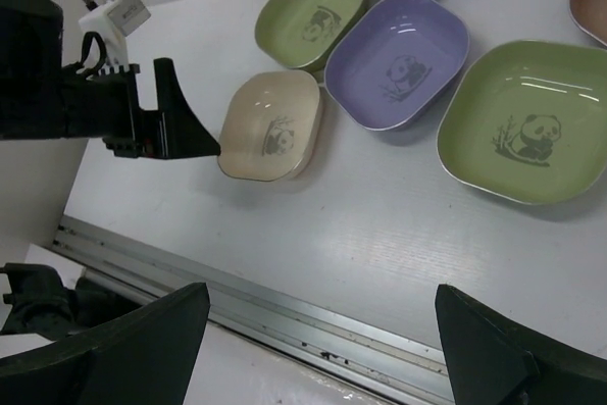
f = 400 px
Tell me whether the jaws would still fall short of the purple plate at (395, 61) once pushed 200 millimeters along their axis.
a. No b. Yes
b
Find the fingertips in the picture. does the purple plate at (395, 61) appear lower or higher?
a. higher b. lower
a
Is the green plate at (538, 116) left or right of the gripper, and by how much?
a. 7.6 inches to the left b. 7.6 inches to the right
b
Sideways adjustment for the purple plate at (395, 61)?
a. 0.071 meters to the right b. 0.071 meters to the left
a
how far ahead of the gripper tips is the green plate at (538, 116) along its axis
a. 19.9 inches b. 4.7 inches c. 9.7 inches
c
